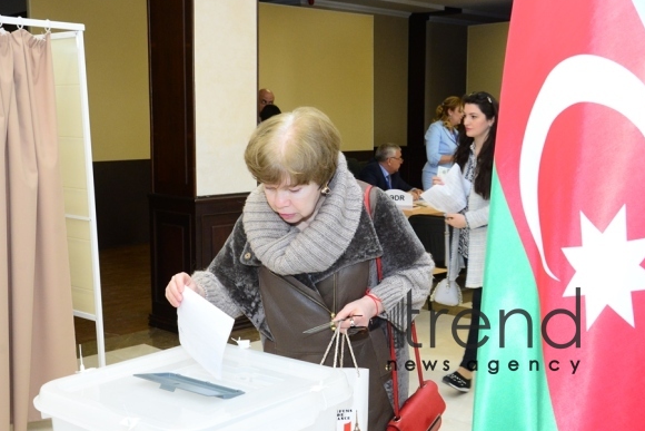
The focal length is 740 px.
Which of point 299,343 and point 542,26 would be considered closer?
point 542,26

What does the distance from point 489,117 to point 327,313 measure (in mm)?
2215

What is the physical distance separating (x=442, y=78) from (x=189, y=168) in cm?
840

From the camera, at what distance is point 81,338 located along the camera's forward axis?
5.13 m

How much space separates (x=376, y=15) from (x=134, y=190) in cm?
509

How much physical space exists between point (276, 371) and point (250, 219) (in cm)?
47

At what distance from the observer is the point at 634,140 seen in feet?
2.68

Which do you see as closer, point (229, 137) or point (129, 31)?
point (229, 137)

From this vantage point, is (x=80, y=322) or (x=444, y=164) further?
(x=444, y=164)

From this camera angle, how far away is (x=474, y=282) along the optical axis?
3.47 metres

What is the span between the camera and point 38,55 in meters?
3.08

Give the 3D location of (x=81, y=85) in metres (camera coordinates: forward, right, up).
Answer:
(3.23, -1.04, 0.56)

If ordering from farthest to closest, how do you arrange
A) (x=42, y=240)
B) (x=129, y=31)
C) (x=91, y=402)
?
(x=129, y=31) > (x=42, y=240) > (x=91, y=402)

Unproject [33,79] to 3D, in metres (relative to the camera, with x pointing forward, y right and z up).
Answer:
(3.09, -1.19, 0.56)

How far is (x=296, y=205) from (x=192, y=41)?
135 inches

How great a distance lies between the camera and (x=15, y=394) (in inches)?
124

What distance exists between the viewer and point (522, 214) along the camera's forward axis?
3.00 ft

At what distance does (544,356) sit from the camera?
90 cm

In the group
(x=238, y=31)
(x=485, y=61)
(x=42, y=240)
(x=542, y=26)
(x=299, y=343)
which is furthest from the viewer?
(x=485, y=61)

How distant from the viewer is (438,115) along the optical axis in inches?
277

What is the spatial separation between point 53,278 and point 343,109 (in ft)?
26.9

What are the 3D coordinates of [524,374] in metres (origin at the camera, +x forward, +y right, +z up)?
(0.93, 0.25, -0.20)

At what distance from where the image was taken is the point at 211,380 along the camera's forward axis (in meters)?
1.34
